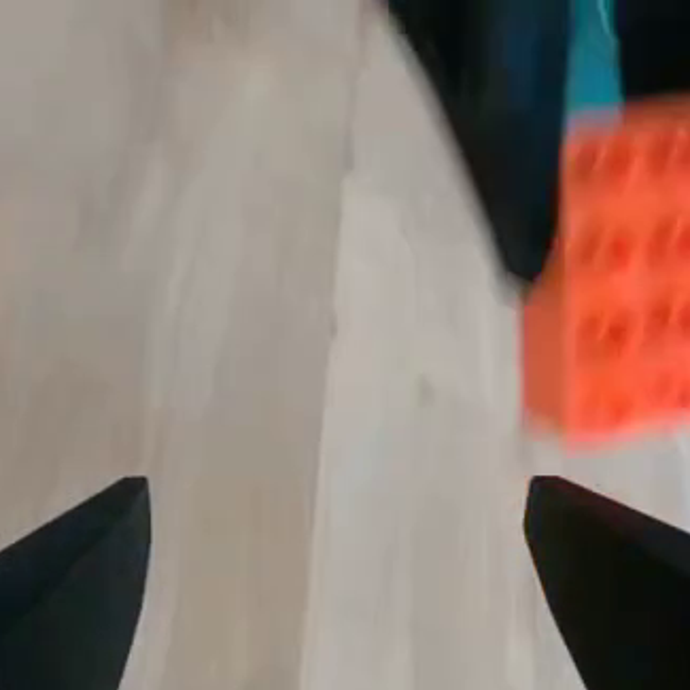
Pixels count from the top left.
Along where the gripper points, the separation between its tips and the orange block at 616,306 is 0.034 m.
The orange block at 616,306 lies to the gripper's right.
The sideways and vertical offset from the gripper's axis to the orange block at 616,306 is 0.056 m to the right and 0.024 m up.
